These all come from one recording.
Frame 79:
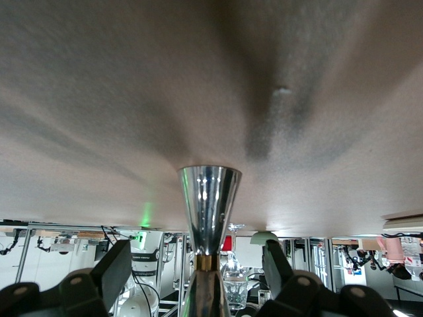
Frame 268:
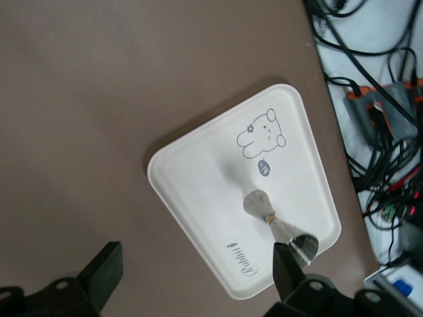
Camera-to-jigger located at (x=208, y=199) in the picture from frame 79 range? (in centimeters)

14.7 centimetres

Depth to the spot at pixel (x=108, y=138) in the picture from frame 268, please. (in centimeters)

29.3 centimetres

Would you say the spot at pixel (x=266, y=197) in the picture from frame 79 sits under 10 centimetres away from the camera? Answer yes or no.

No

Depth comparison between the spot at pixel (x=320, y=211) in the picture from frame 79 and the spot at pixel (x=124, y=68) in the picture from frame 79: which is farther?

The spot at pixel (x=320, y=211) in the picture from frame 79

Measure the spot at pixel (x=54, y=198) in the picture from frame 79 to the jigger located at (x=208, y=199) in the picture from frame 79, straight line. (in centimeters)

23.3 centimetres

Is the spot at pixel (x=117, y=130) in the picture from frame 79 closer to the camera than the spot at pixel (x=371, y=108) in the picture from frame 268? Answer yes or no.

Yes

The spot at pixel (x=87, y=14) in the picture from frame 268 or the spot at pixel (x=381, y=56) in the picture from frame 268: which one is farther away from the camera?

The spot at pixel (x=381, y=56) in the picture from frame 268

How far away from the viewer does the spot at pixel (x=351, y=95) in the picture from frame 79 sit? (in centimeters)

7.2 centimetres

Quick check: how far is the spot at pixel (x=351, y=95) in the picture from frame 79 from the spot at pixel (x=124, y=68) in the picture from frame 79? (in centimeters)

6.2 centimetres

